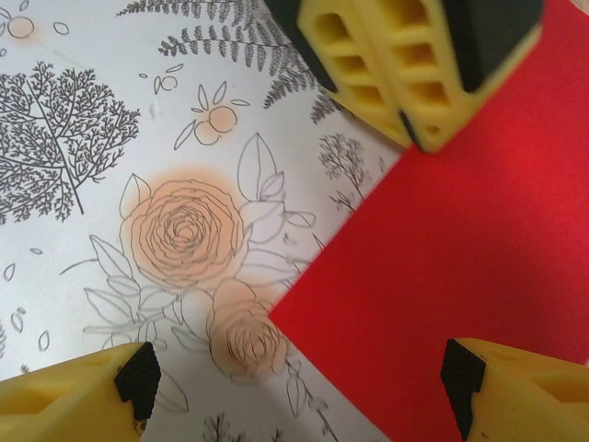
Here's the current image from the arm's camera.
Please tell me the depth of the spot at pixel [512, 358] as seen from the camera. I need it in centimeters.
7.7
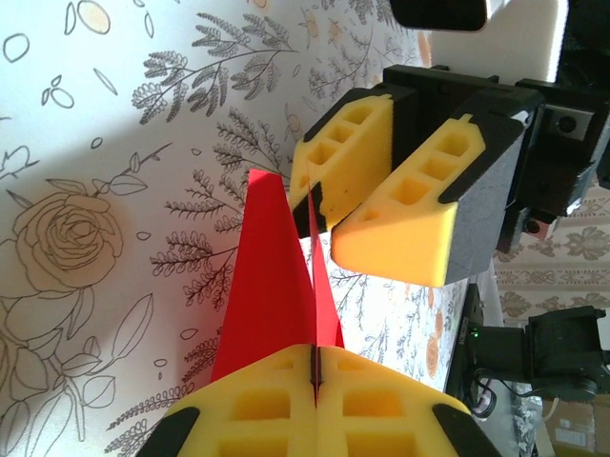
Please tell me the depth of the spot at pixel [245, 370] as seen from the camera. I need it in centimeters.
7.7
